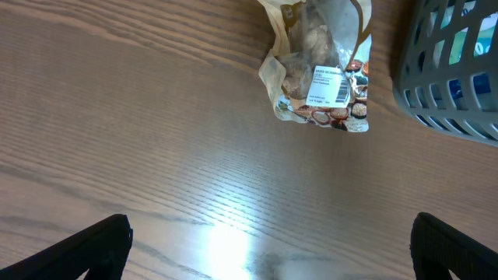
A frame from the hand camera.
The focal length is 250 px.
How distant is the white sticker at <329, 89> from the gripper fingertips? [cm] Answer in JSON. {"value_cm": 20.0}
